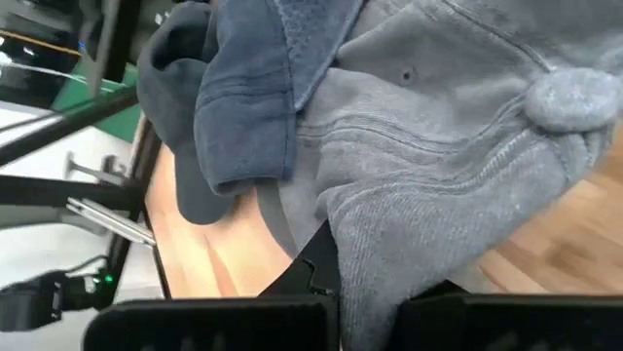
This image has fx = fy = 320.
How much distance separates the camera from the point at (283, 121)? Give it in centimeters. 15.1 centimeters
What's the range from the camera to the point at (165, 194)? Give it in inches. 19.3 inches
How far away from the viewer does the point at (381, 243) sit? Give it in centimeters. 7.9 centimeters
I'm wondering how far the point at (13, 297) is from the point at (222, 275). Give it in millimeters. 483 millimeters
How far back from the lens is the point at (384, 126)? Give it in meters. 0.116 meters
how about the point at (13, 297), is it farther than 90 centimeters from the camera no
